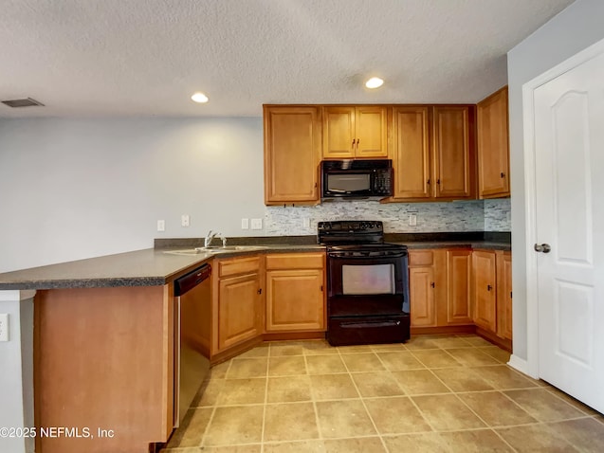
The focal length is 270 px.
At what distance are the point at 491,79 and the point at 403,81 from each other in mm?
744

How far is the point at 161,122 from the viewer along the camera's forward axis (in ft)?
9.67

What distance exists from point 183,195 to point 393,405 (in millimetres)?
2654

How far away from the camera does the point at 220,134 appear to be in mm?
2979

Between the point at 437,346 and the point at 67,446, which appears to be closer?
the point at 67,446

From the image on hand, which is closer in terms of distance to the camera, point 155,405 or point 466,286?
point 155,405

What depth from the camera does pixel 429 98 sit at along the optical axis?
2.66 m

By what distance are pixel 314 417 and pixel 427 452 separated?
573 mm

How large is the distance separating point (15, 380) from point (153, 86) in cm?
216

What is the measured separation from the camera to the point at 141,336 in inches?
49.6

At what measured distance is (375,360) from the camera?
2189 millimetres

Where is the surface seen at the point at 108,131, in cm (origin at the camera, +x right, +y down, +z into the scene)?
(-207, -102, 292)

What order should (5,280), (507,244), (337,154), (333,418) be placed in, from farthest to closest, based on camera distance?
(337,154), (507,244), (333,418), (5,280)

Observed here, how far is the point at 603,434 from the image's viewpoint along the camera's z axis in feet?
4.50

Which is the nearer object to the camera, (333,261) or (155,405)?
(155,405)

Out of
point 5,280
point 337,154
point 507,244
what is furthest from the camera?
point 337,154

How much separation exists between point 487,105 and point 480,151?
419 millimetres

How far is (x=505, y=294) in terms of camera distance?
88.6 inches

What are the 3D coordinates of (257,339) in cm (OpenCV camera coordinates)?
(-41, 104, 251)

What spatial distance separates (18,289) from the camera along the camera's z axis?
43.0 inches

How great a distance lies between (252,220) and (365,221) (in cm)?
124

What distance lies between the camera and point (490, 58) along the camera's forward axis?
6.65 feet

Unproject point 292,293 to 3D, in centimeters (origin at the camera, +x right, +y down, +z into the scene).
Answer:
(-9, 62, 255)
